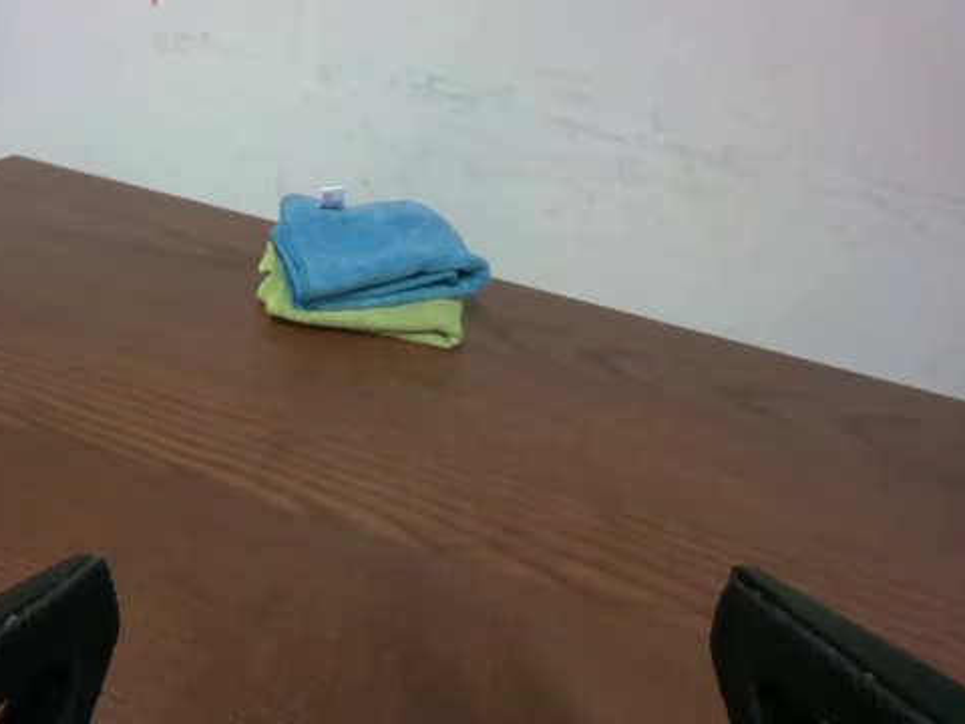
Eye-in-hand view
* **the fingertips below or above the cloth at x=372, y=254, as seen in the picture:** Below
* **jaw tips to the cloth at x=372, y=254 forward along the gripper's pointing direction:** 40.3 centimeters
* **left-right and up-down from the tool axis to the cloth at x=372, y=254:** Left 3.0 centimeters, down 7.0 centimeters
